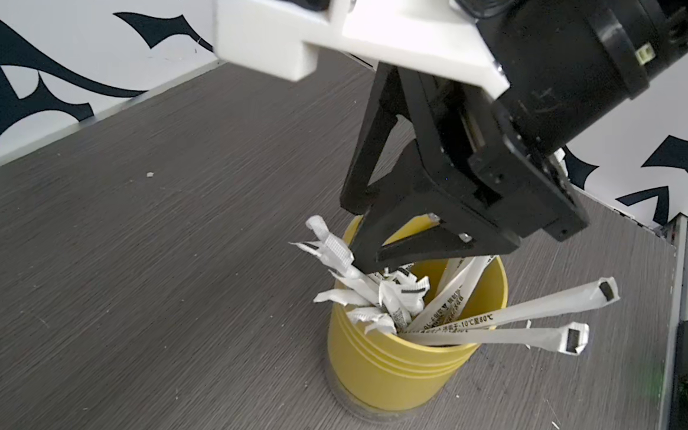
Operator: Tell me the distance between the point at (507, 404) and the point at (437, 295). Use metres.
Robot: 0.192 m
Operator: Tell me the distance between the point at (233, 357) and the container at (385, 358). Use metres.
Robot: 0.174 m
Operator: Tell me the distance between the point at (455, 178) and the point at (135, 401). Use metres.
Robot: 0.317 m
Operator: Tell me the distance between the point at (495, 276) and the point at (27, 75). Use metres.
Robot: 0.512 m
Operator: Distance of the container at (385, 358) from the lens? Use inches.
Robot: 9.5 in
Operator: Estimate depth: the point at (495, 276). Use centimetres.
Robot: 25.4 cm
